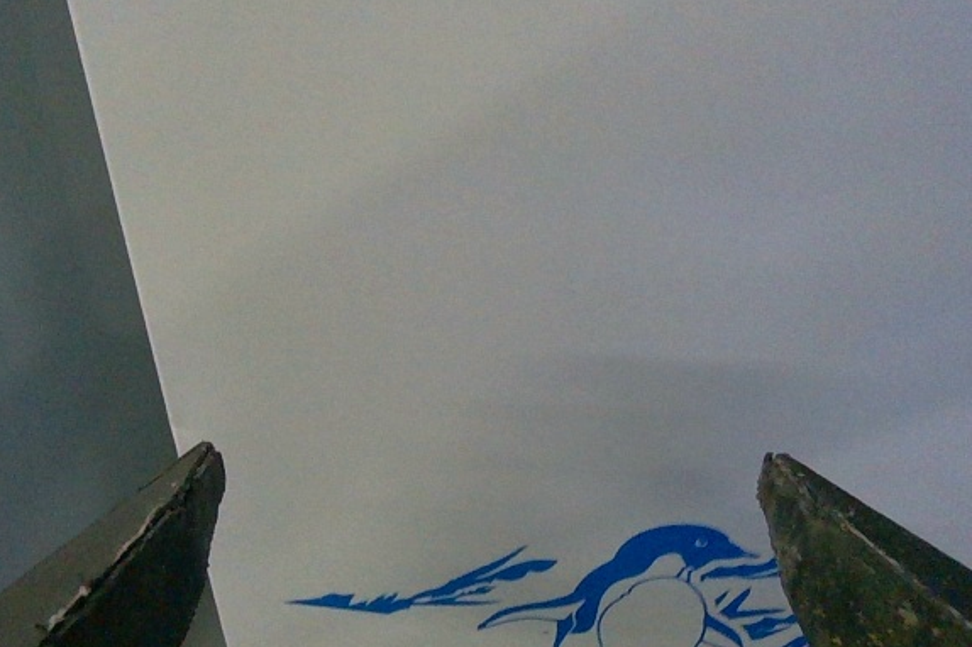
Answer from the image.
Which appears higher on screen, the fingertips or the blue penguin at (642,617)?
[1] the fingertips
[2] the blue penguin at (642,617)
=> [1] the fingertips
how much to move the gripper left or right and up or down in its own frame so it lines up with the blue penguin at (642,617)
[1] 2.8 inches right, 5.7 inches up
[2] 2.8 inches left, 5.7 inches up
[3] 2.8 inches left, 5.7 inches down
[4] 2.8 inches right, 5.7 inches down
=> [4] 2.8 inches right, 5.7 inches down
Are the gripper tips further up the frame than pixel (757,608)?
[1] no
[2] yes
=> [2] yes
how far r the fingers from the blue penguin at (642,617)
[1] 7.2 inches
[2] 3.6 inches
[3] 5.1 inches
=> [1] 7.2 inches
